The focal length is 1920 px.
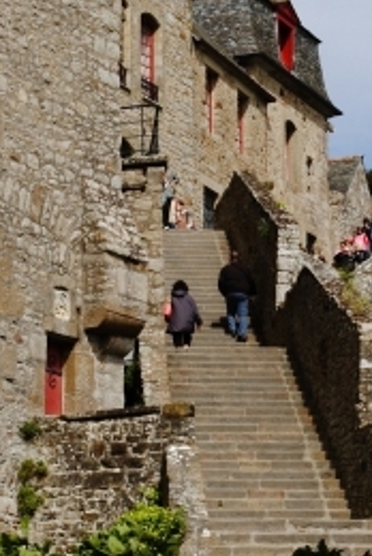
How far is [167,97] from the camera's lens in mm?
35797

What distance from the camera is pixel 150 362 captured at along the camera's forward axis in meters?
23.4

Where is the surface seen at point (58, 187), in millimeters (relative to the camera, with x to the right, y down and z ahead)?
(-1403, -1003, 21357)

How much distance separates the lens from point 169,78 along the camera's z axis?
36.0 metres

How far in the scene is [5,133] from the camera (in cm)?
2053

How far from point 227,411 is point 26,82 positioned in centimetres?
464

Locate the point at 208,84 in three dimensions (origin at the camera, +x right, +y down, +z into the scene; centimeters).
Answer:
(45, -389, 3880)

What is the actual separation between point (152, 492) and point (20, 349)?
220 centimetres

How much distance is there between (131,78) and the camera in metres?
34.0

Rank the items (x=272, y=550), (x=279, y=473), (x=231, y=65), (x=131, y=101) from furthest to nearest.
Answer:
(x=231, y=65) → (x=131, y=101) → (x=279, y=473) → (x=272, y=550)

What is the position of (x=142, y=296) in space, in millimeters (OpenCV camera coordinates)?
(-499, 208, 21959)

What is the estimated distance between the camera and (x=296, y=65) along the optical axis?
45324mm

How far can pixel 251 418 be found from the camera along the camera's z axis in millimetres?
22710

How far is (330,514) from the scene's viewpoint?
19.8 metres

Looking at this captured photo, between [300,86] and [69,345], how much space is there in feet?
78.9

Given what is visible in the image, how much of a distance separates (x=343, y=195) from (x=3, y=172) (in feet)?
91.0

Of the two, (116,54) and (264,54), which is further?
(264,54)

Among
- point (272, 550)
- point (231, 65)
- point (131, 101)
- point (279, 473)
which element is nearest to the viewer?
point (272, 550)

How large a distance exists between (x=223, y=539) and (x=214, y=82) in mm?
21960

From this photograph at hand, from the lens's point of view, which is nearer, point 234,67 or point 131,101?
point 131,101

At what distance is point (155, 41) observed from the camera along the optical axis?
35.6 meters

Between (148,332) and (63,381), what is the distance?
8.15 feet

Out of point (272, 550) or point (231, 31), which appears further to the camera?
point (231, 31)
